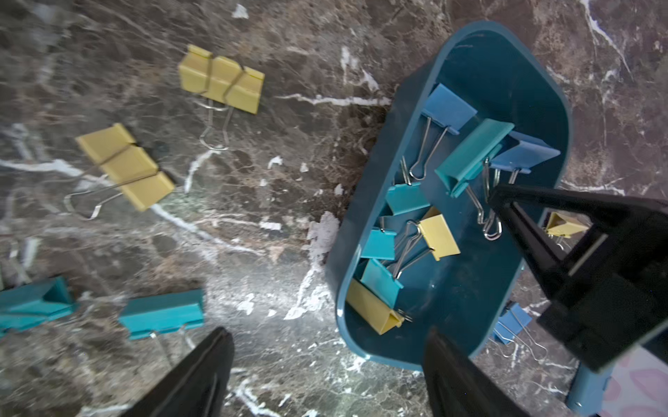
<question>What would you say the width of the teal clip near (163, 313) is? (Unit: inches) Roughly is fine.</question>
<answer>1 in or so.</answer>
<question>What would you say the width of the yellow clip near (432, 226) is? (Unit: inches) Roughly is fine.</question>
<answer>1 in or so.</answer>
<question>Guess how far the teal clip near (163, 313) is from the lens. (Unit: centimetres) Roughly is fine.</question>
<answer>I'd estimate 17 cm.</answer>
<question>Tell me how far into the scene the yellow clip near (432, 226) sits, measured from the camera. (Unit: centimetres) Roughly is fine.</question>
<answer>Somewhere near 23 cm.</answer>
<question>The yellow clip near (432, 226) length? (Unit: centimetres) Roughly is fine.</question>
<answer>Looks like 5 cm.</answer>
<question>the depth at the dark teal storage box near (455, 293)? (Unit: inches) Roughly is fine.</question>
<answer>Its depth is about 9 in.</answer>
